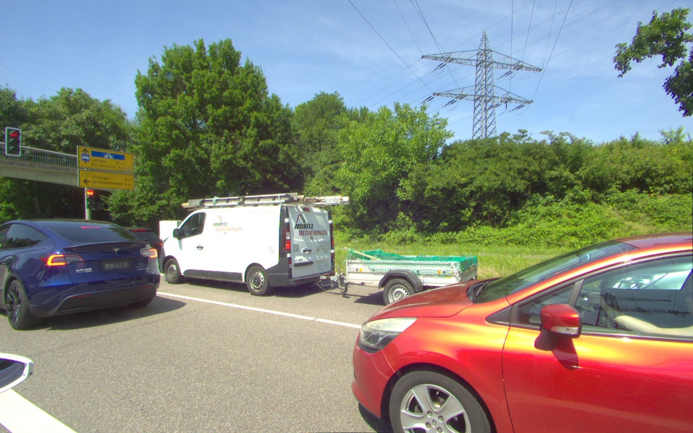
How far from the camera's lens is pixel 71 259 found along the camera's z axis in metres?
5.17

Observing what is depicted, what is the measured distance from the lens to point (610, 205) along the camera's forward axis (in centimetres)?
1674

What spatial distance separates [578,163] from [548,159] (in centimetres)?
161

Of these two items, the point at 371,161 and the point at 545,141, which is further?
the point at 545,141

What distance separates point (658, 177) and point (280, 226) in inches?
751

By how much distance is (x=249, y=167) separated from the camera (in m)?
23.7

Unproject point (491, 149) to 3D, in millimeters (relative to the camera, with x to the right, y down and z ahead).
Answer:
(7771, -3836, 19107)

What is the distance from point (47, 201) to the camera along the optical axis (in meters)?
34.0

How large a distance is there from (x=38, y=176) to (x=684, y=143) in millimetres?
43823

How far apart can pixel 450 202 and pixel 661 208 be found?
873cm

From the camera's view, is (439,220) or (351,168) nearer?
(439,220)

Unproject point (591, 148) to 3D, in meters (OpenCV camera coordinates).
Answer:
(12.25, -3.61, 17.75)

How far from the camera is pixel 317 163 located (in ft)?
95.6

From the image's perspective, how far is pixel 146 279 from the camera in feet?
19.6

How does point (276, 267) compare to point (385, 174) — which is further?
point (385, 174)

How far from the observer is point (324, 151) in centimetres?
3224

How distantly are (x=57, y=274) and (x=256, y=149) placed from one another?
18719 millimetres

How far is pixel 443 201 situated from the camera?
59.3 ft

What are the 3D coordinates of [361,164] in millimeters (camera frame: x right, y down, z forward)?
(840, -3225, 20340)

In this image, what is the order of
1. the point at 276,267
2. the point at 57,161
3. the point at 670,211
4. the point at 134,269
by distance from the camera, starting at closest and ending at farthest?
the point at 134,269
the point at 276,267
the point at 670,211
the point at 57,161

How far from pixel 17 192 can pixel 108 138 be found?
9429mm

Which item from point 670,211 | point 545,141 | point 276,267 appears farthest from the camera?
point 545,141

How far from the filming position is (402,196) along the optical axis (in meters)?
19.0
